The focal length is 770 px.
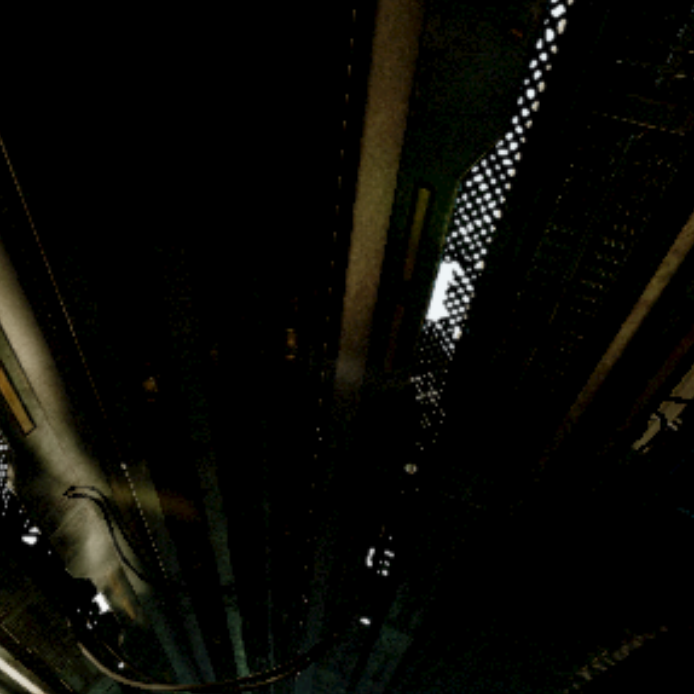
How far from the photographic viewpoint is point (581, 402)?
4128 millimetres

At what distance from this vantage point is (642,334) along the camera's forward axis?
3.72 meters

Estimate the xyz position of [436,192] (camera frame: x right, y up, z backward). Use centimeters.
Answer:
(34, 62, -344)

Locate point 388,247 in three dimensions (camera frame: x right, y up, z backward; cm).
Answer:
(16, 44, -379)

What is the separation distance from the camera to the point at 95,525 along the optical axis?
534 centimetres

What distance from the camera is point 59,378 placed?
3930 mm

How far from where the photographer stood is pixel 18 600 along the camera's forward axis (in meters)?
5.02

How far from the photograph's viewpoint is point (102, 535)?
551 cm

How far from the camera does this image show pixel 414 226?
362 cm

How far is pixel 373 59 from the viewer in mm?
2971

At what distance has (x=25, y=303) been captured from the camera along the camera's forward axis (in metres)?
3.44
